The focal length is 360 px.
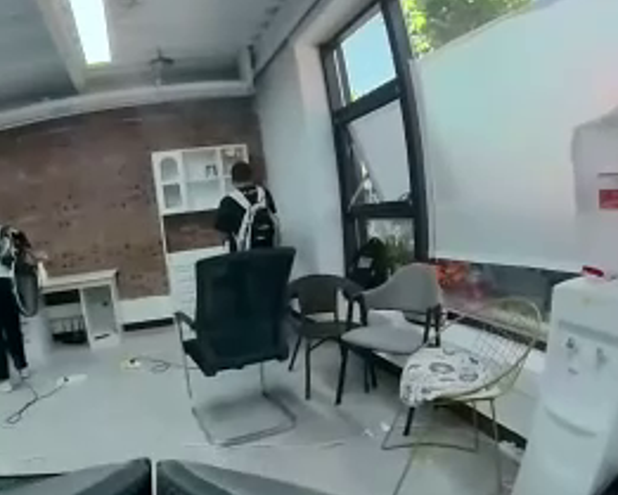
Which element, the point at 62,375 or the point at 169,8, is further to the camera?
the point at 169,8

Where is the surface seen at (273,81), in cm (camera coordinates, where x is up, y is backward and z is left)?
(196.5, -421.1, 31.7)

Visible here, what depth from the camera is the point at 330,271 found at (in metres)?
3.92

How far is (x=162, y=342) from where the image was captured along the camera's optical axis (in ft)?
11.92

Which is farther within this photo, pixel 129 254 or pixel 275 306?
pixel 129 254

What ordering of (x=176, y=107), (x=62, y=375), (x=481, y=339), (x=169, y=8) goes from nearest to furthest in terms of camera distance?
1. (x=481, y=339)
2. (x=62, y=375)
3. (x=169, y=8)
4. (x=176, y=107)

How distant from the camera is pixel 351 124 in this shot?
375.7 centimetres

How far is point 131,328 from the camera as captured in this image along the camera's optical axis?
4.09 m

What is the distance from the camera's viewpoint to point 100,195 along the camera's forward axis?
389.3cm

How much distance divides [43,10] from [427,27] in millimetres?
2849

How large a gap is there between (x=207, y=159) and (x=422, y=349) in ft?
11.24

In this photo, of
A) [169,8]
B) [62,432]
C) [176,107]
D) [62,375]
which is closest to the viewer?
[62,432]

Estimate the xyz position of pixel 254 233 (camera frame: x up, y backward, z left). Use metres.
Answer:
(0.131, -3.274, 0.477)

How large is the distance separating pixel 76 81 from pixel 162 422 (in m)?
3.75

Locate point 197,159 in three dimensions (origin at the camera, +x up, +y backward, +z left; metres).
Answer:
(1.106, -4.258, 1.300)

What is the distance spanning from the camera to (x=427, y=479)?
162.8cm

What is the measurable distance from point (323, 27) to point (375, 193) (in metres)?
1.64

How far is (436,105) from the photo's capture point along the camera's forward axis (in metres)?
2.75

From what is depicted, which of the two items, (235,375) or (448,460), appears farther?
(235,375)

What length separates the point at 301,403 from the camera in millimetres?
2384

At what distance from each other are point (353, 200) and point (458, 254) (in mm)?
1347

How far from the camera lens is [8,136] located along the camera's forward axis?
129.43 inches

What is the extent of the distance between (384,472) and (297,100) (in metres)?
3.43
